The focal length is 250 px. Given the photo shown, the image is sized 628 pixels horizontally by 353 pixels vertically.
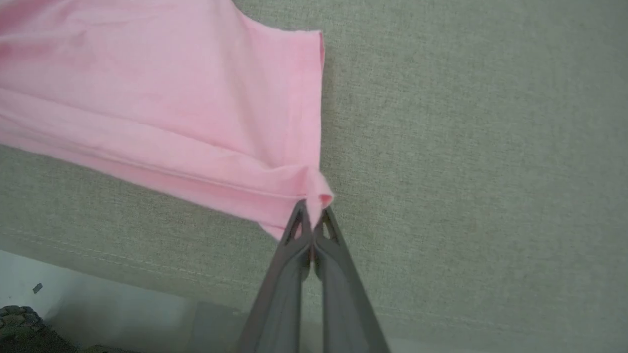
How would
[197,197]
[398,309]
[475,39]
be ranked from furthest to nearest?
[475,39] > [398,309] > [197,197]

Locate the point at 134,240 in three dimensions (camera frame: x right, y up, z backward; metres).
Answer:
(-0.116, -0.041, -0.156)

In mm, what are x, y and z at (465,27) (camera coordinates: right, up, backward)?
(114, 112, -182)

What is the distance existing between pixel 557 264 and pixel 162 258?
25.6cm

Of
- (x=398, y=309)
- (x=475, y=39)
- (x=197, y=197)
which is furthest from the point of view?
(x=475, y=39)

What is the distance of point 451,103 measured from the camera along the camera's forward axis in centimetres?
16.7

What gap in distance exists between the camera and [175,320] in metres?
0.153

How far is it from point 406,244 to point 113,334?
0.627 feet

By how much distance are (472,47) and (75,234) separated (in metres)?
0.305

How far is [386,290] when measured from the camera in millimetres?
154

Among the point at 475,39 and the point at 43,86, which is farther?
the point at 475,39

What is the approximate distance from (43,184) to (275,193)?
6.59 inches

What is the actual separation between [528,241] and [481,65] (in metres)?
0.126

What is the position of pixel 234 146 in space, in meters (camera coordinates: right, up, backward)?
(-0.045, 0.017, -0.140)

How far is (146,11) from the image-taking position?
15.6 centimetres

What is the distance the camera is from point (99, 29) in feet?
0.502

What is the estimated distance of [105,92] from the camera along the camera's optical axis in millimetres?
147

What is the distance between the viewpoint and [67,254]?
0.510 feet

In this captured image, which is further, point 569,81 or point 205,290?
point 569,81

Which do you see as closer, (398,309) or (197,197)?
(197,197)

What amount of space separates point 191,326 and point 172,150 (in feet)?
0.362

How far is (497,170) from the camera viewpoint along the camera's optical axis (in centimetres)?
16.2

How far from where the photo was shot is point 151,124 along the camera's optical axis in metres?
0.142
